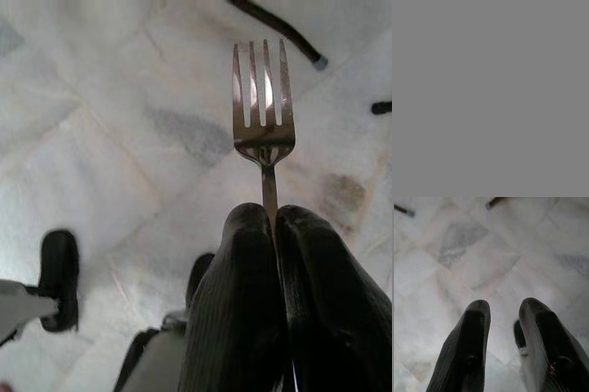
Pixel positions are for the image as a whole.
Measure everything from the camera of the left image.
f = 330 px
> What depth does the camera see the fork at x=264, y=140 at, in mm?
121 mm
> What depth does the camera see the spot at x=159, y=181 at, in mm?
663 mm
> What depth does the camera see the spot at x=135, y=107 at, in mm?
677 mm
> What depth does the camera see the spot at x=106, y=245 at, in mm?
667 mm
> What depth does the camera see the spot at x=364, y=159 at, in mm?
623 mm
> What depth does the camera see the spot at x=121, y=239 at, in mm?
664 mm
